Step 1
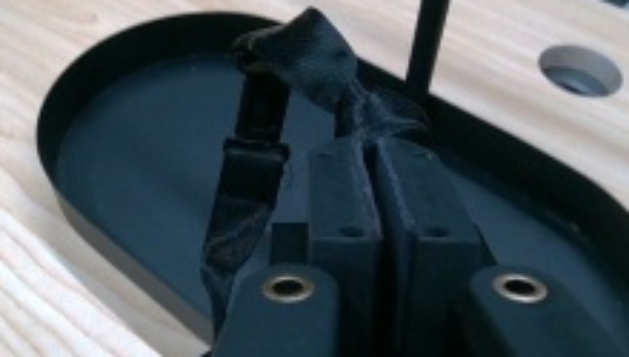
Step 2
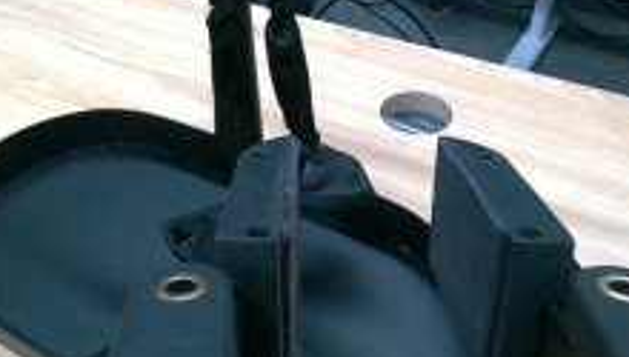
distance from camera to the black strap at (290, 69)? 0.240 m
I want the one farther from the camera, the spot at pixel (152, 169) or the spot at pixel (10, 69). the spot at pixel (10, 69)
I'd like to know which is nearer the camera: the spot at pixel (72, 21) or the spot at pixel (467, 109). the spot at pixel (467, 109)
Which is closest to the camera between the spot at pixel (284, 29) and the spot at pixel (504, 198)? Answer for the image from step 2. the spot at pixel (504, 198)
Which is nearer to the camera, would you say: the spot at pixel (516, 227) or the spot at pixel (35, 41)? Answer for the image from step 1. the spot at pixel (516, 227)
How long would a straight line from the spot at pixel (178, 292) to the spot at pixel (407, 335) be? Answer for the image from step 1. 0.160 m
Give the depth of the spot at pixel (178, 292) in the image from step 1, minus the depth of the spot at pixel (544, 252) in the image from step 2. 0.152 m
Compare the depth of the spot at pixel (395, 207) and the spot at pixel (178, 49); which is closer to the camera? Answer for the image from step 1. the spot at pixel (395, 207)
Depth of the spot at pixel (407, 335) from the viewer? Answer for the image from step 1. 0.080 m
